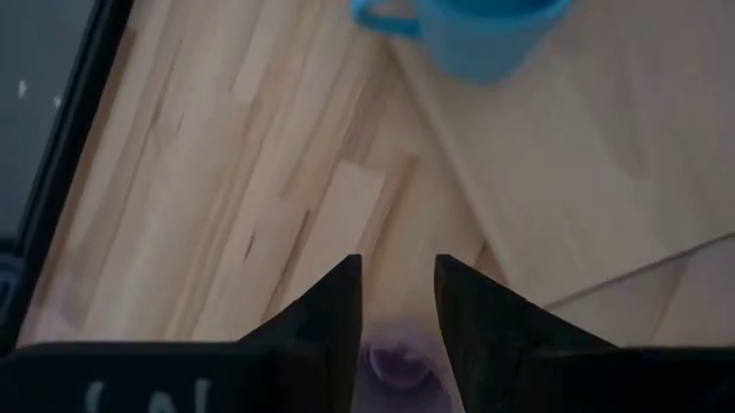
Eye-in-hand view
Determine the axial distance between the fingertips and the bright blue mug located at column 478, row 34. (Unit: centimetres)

9.1 cm along the approach axis.

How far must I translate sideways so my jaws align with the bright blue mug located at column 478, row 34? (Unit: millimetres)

Around 39 mm to the right.

